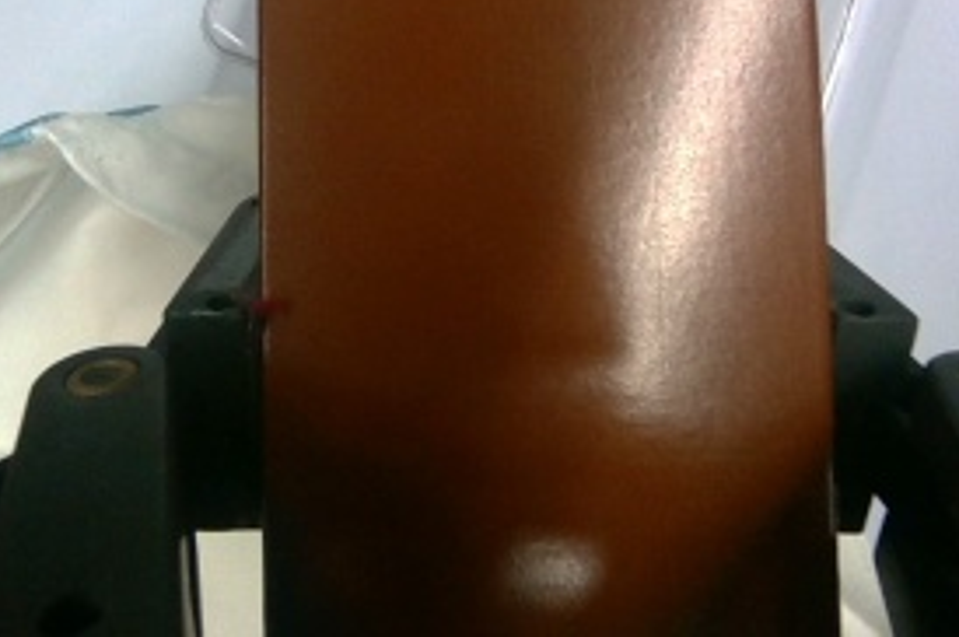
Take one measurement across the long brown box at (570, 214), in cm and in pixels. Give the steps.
True span ≈ 5.4 cm
Edges: (267, 218), (820, 212)
Apparent span = √((820 − 267)² + (218 − 212)²) = 553 px
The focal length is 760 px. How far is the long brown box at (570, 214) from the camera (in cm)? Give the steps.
Depth = focal length × true span / apparent span = 760 × 5.4 / 553 = 7.4 cm
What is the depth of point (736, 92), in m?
0.07
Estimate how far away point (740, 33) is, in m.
0.07
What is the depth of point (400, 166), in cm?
7.6
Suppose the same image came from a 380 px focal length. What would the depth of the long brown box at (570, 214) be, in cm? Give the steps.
Depth = focal length × true span / apparent span = 380 × 5.4 / 553 = 3.7 cm
